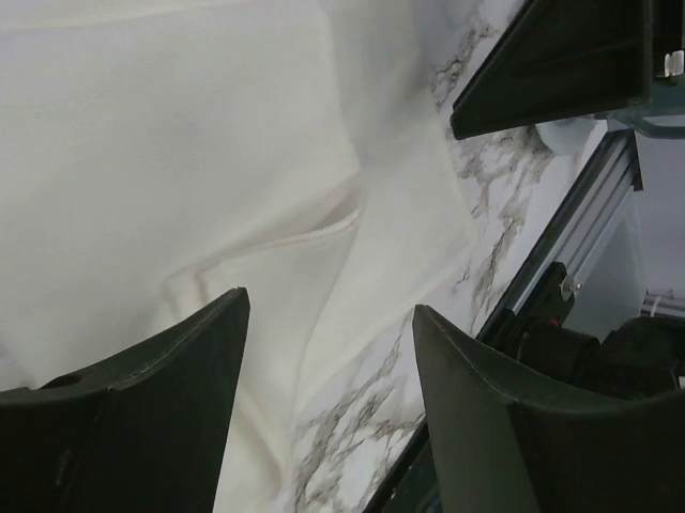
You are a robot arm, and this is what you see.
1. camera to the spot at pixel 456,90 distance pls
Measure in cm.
31.4 centimeters.
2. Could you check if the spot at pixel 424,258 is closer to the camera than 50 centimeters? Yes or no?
Yes.
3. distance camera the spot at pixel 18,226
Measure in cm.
16.6 centimeters.
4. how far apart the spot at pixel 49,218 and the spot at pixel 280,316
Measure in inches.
4.9 inches.
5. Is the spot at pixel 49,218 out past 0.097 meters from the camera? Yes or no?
Yes.
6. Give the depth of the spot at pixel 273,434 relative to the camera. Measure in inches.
10.1 inches.
